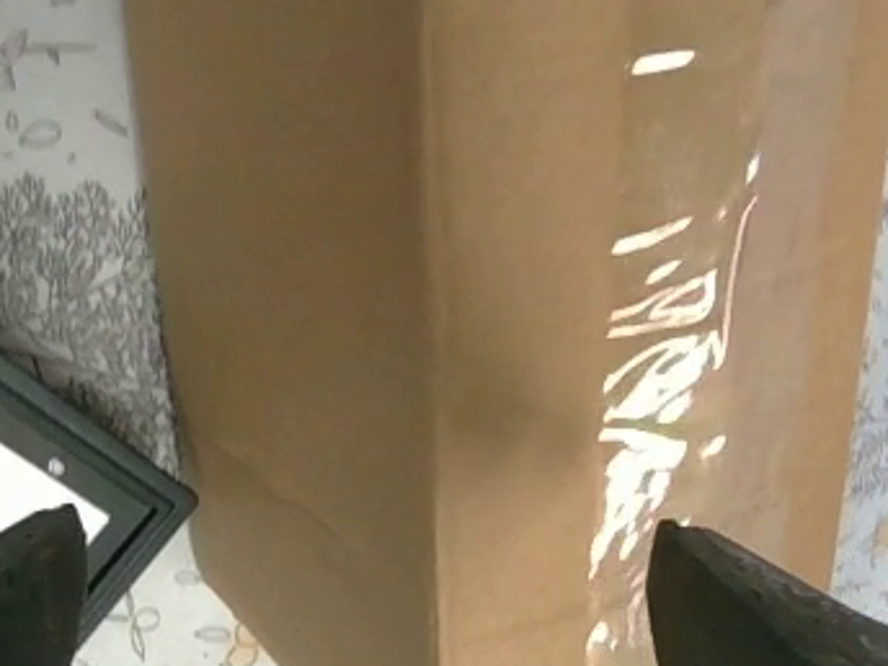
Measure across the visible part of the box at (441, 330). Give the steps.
Actual size ≈ 14.2 cm
Endpoints: (166, 330), (860, 330)
Size in the image = 860 − 166 = 694 px
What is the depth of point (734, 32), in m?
0.15
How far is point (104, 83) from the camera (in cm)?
23.6
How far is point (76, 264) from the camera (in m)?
0.25
